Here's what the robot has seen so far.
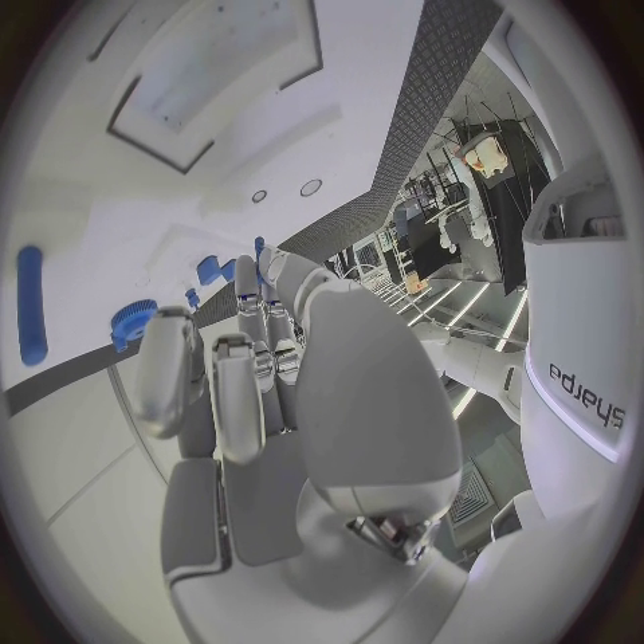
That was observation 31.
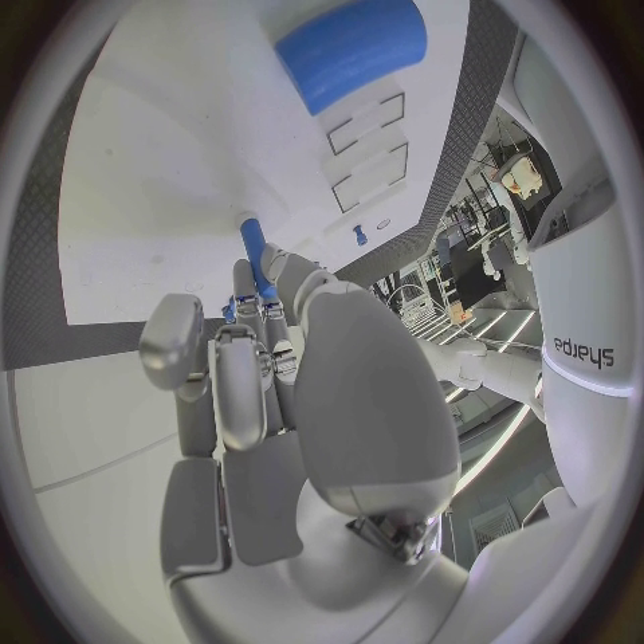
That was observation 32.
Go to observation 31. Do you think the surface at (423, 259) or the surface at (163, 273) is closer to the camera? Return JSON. {"result": "surface at (163, 273)"}
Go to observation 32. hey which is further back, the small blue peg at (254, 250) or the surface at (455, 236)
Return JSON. {"result": "surface at (455, 236)"}
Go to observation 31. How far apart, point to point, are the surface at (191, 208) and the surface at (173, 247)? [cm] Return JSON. {"result_cm": 3.8}
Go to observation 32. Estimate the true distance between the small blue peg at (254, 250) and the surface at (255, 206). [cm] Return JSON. {"result_cm": 3.0}
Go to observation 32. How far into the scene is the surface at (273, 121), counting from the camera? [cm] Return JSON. {"result_cm": 7.7}
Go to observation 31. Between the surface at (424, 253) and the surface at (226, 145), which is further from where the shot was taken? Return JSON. {"result": "surface at (424, 253)"}
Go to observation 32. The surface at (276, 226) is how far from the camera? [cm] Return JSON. {"result_cm": 16.1}
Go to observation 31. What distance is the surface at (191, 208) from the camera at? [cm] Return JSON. {"result_cm": 9.3}
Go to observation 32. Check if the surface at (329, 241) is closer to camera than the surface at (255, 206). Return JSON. {"result": false}
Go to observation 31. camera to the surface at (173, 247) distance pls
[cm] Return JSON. {"result_cm": 11.2}
